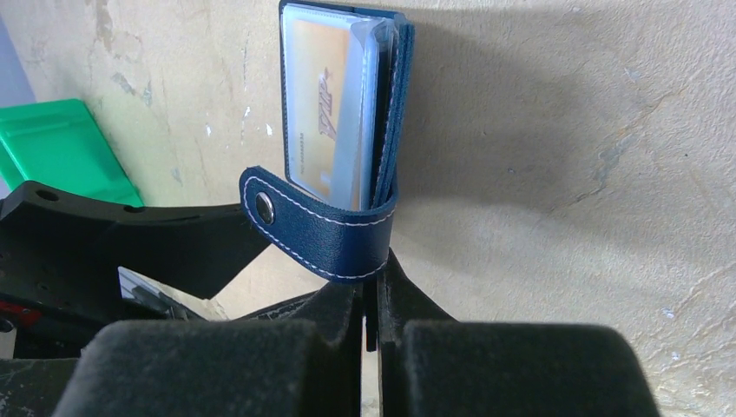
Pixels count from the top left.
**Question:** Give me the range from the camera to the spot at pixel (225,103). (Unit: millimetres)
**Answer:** 257 mm

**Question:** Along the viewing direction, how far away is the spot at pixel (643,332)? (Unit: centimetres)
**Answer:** 15 cm

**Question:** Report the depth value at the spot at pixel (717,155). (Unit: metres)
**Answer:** 0.12 m

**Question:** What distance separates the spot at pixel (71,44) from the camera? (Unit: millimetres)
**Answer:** 370 mm

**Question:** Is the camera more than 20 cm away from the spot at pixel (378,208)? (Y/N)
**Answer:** N

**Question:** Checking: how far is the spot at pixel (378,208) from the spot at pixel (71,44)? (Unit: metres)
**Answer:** 0.44 m

